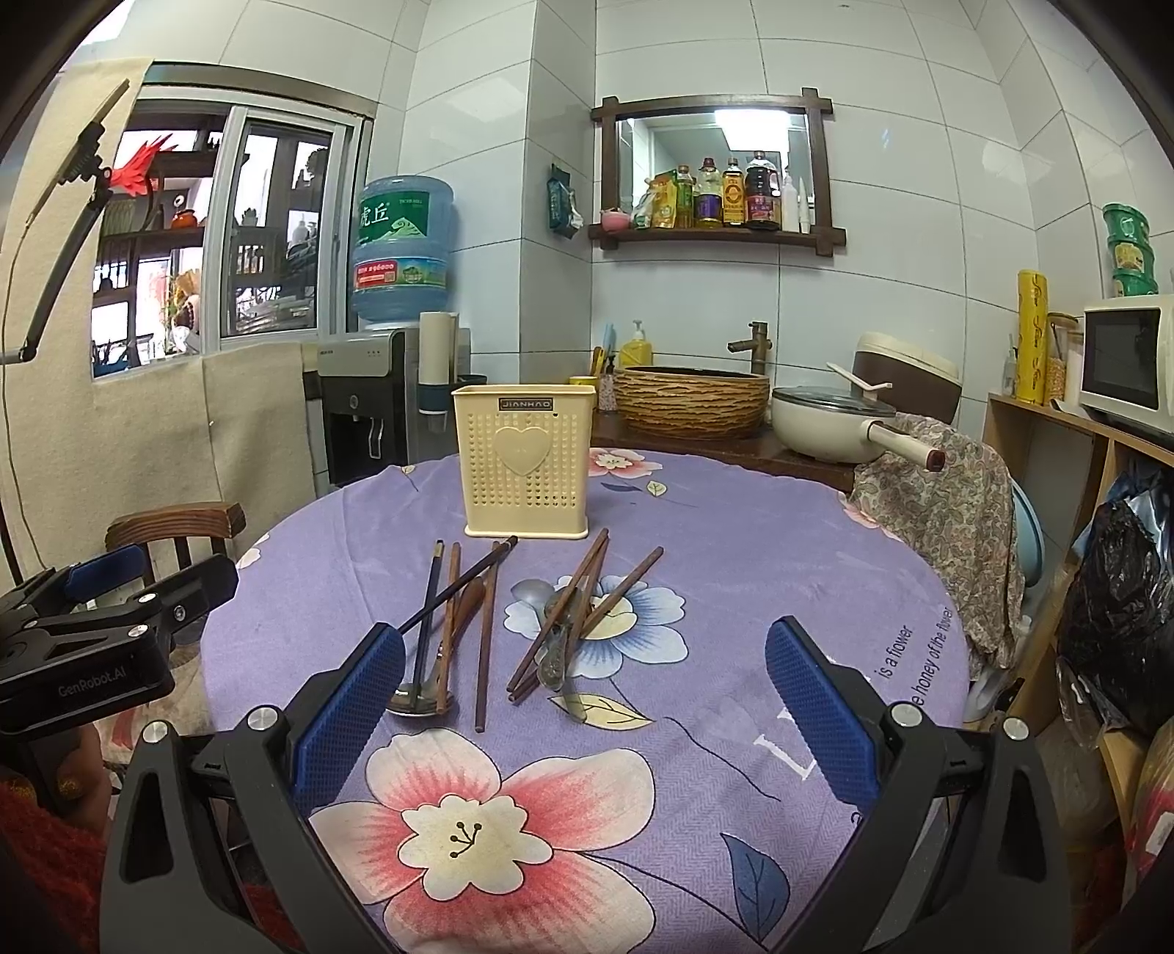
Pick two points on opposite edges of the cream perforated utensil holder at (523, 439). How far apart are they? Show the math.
Actual size ~ 13.0 cm
Edge pixels: (460, 461), (587, 461)
Size in the image = 587 - 460 = 127 px
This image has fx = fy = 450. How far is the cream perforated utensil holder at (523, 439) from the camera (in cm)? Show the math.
Depth = focal length * actual size / size in the image = 450 * 13.0 / 127 = 46.1 cm
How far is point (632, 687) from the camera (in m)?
0.26
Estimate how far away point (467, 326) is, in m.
1.12
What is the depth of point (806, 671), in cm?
8.5
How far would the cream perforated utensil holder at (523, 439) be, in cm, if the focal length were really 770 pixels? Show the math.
Depth = focal length * actual size / size in the image = 770 * 13.0 / 127 = 78.8 cm
